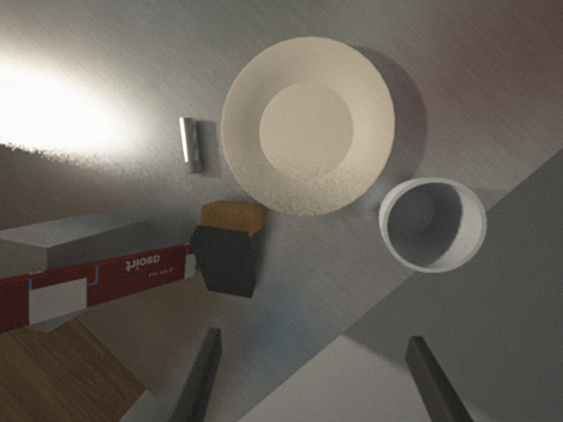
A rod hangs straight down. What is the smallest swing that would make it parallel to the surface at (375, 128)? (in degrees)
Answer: 63 degrees.
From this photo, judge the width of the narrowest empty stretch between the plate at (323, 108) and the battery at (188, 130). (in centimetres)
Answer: 3.9 centimetres.
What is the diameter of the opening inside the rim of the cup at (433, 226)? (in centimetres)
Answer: 7.9 centimetres.
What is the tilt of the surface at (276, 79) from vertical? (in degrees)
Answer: 67 degrees.
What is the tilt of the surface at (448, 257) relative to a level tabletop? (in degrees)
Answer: 88 degrees.
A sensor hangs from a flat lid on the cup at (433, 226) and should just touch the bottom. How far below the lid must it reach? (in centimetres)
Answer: 9.2 centimetres.
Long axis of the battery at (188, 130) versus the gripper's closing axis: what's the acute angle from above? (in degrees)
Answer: 84 degrees.
